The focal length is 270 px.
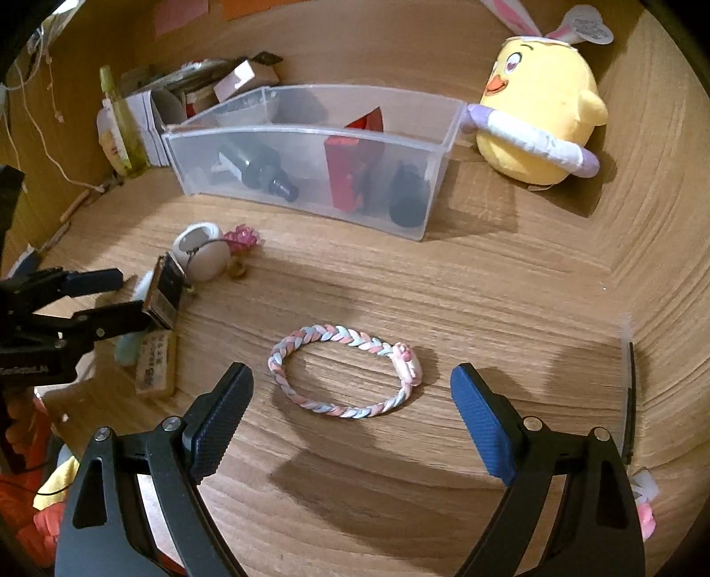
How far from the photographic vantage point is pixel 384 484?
0.316ft

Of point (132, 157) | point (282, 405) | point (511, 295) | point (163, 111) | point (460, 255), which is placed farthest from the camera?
point (132, 157)

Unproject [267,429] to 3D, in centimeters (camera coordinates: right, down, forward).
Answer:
(-3.9, 6.3, 11.3)

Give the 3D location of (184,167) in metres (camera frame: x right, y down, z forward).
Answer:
(-0.167, -0.129, 0.218)

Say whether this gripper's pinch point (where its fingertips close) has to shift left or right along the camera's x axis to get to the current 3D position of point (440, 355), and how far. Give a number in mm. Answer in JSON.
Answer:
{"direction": "right", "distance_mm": 46}

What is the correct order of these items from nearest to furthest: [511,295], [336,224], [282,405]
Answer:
[282,405] → [511,295] → [336,224]

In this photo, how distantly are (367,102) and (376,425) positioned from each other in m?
0.30

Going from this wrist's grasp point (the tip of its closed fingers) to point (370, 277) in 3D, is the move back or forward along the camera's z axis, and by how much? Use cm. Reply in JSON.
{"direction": "forward", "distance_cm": 3.9}

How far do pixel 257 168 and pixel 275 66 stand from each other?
28.8cm

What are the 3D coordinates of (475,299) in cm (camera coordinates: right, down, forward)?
(7.7, 0.3, 15.4)

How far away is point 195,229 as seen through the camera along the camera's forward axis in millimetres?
172

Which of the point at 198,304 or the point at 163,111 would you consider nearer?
the point at 198,304

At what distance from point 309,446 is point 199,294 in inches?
4.79

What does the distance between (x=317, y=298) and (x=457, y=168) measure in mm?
217

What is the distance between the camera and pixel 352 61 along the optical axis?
0.28 meters

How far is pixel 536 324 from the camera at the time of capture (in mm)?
141

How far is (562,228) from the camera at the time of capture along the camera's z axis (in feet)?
0.65

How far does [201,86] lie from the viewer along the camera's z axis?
26.8 centimetres

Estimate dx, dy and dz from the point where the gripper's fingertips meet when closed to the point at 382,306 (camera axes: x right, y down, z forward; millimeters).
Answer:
(17, -30, 25)

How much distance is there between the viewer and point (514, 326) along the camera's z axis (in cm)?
14.1

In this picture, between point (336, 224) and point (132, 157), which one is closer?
point (336, 224)

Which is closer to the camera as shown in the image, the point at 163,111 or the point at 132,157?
the point at 163,111

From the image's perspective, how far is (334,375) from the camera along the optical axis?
0.13 m

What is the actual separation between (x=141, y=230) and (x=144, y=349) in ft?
0.56

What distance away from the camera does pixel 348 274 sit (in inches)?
6.70

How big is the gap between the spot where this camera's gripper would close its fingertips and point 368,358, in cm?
1.1

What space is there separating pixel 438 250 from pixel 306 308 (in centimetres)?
9.7
